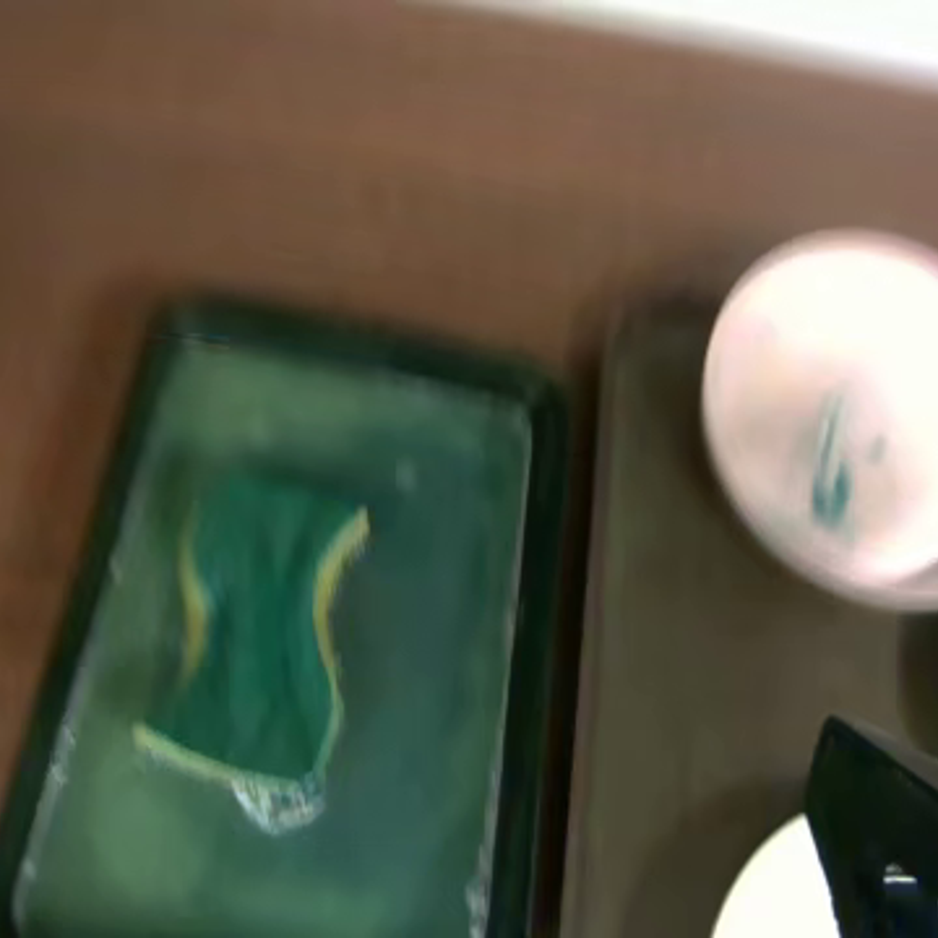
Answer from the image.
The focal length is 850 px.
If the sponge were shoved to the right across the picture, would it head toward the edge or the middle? The middle.
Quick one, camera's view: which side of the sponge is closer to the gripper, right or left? Right.
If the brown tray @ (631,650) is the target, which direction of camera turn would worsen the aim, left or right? Left.
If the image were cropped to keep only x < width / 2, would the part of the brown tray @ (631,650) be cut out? Yes.
